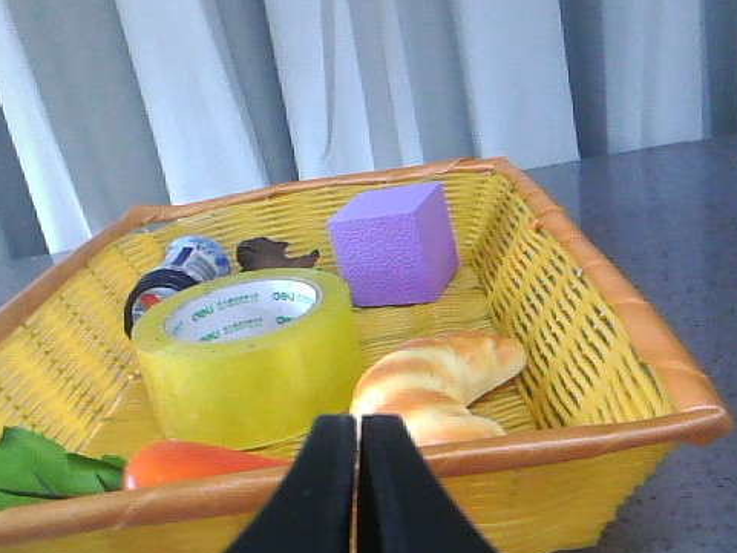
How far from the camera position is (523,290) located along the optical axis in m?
0.401

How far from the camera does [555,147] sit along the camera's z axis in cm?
75.4

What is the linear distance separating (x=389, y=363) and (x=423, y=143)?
47.5cm

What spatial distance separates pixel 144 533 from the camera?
209 millimetres

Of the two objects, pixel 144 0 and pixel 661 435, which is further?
pixel 144 0

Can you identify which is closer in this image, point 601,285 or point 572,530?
point 572,530

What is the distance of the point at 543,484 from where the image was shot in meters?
0.211

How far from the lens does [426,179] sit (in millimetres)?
558

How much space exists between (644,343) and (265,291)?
8.92 inches

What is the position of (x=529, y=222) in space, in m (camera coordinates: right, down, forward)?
(0.091, -0.030, 0.430)

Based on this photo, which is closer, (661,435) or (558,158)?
(661,435)

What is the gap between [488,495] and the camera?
0.698 feet

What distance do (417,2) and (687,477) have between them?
55.3cm

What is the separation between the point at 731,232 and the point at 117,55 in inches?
22.95

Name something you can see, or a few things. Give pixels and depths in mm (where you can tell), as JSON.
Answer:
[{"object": "green leaf", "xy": [11, 469], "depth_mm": 263}, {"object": "carrot", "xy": [195, 466]}, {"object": "croissant", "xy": [437, 380], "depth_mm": 306}, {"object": "tape", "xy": [247, 357], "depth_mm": 334}]

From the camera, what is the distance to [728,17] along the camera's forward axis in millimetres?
748

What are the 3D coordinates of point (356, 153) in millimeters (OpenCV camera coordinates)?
(-12, -122, 751)

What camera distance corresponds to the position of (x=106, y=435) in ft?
1.265
